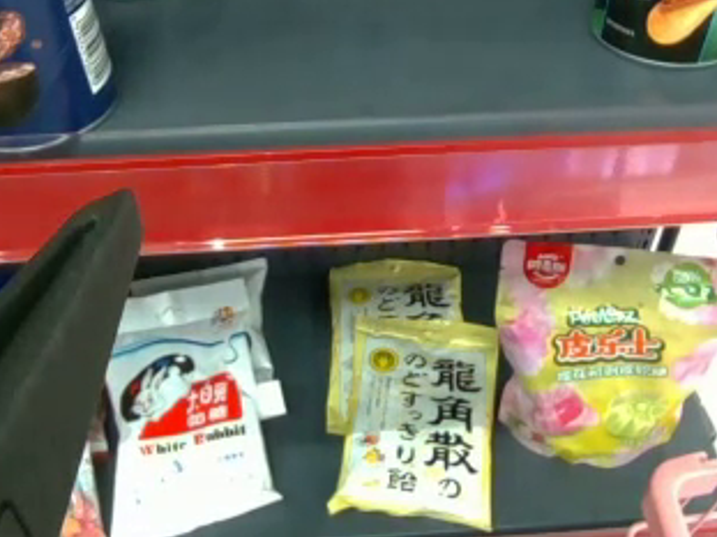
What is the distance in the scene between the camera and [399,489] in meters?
0.634

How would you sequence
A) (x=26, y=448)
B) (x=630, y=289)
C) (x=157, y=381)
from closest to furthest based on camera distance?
1. (x=26, y=448)
2. (x=630, y=289)
3. (x=157, y=381)

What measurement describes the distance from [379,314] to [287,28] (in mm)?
423

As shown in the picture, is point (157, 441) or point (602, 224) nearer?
point (602, 224)

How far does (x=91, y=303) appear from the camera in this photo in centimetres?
10.3

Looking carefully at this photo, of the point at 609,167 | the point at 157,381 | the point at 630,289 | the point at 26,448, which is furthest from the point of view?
the point at 157,381

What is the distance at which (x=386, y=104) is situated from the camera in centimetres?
31.1

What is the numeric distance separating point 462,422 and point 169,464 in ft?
0.827

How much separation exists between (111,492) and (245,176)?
1.455ft

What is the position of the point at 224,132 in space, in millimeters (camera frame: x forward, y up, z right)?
(301, 54, -53)

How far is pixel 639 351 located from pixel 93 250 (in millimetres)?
552

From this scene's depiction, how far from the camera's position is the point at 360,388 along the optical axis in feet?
2.276

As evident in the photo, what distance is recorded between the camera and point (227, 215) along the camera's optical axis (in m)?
0.306

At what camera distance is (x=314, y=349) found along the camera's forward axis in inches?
29.41

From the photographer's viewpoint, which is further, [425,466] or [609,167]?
[425,466]

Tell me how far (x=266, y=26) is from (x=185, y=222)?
0.111 metres

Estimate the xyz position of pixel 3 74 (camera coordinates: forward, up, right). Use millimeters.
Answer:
(271, 69, -126)

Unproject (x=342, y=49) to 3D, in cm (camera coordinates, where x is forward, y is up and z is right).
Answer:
(34.3, 9.9, -0.8)

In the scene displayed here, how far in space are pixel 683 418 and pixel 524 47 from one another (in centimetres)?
48.2

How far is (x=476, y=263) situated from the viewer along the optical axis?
0.803 metres

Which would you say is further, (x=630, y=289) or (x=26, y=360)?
(x=630, y=289)

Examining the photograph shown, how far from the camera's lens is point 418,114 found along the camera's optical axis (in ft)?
1.008

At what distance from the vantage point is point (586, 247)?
0.570 metres
